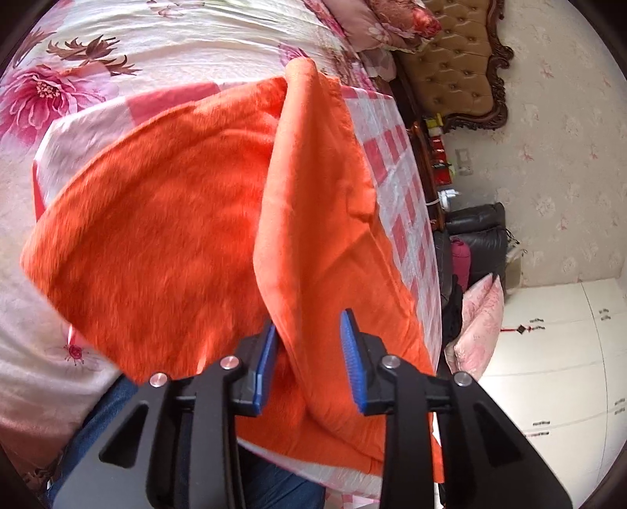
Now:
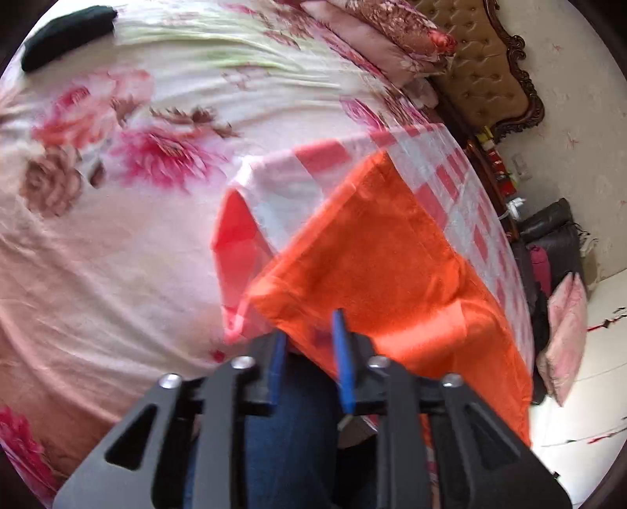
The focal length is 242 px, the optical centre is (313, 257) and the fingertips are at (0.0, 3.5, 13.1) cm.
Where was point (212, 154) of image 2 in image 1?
[91, 96]
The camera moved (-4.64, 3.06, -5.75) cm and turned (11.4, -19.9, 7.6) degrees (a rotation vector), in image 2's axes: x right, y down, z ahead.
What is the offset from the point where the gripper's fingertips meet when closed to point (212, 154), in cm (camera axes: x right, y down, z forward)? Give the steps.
Match in image 1: (91, 96)
Lens distortion: too large to triangulate
Estimated depth ≈ 25.6 cm
Right of the camera ≈ -12.2 cm
Down from the camera ≈ -12.4 cm
Offset = (right, down, depth) - fingertips = (-12.2, -12.4, 25.6) - (0.0, 3.5, 13.1) = (-12.2, -15.9, 12.5) cm
Would closing now pinch that exact spot? no
